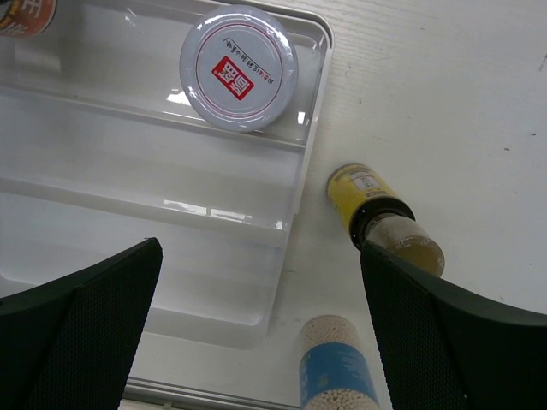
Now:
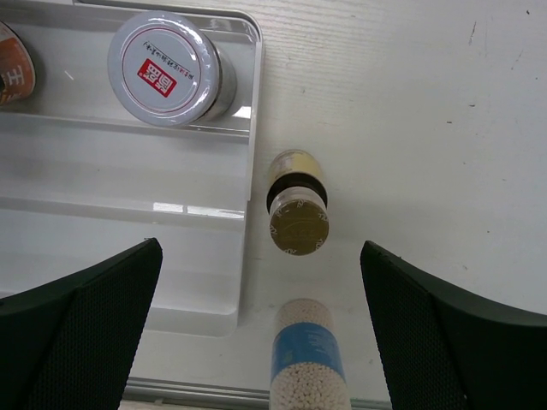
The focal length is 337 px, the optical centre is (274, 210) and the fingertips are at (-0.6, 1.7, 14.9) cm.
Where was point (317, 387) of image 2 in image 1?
out of view
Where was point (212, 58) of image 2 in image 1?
[296, 64]
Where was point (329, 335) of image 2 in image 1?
[362, 357]
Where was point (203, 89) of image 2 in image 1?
[281, 96]
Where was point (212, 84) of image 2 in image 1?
[291, 91]
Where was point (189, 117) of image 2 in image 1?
[262, 124]
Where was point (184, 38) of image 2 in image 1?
[269, 38]
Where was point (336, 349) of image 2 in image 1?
[369, 373]
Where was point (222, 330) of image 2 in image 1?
[249, 343]
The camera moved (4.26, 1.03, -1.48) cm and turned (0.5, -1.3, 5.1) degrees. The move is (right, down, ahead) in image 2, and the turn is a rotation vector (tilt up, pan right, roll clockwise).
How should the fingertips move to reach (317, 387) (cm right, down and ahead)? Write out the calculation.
Match in image 1: out of view, so can't triangulate
Depth ≈ 22.6 cm
Right of the camera = (x - centre x) × depth / focal length = (317 - 274) × 22.6 / 337 = 2.9 cm
Down from the camera = (y - centre y) × depth / focal length = (387 - 210) × 22.6 / 337 = 11.9 cm
From the fingertips = (right, down, depth) - fingertips = (2.9, 11.9, 22.6) - (-0.6, 1.7, 14.9) = (3.5, 10.2, 7.7) cm
Between the fingers? no
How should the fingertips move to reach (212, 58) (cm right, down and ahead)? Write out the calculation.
Match in image 1: (296, 64)
Lens distortion: small
Corrected for the turn = (296, 64) rotated by (-0.5, 1.3, -5.1) degrees = (291, 66)
Disparity in x = 291 - 212 = 79 px
Pixels from centre = 291 - 274 = 17 px
Depth = (focal length × move right - pixels from centre × move ahead) / disparity = (337 × 4.26 - 17 × (-1.48)) / 79 = (1435.62 - (-25.16)) / 79 = 1460.78 / 79 = 18.5 cm
Right of the camera = (x - centre x) × depth / focal length = (212 - 274) × 18.5 / 337 = -3.4 cm
Down from the camera = (y - centre y) × depth / focal length = (58 - 210) × 18.5 / 337 = -8.3 cm
From the fingertips = (right, down, depth) - fingertips = (-3.4, -8.3, 18.5) - (-0.6, 1.7, 14.9) = (-2.8, -10.0, 3.6) cm
Between the fingers? no
